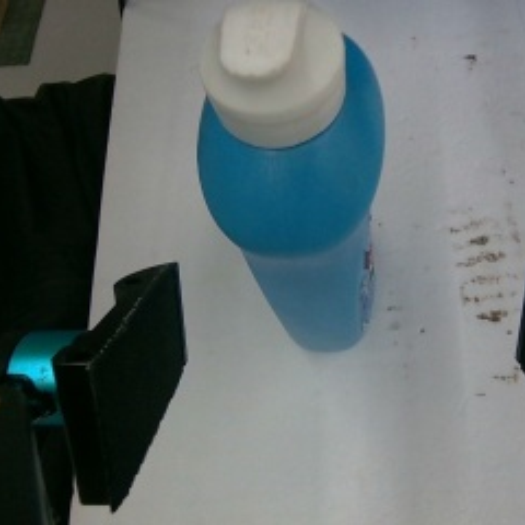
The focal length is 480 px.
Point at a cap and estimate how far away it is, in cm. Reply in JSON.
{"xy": [272, 71], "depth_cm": 9.7}
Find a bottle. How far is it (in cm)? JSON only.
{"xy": [294, 125], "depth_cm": 10.6}
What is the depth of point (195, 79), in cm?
34.6
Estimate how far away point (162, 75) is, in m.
0.351
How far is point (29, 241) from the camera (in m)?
0.325
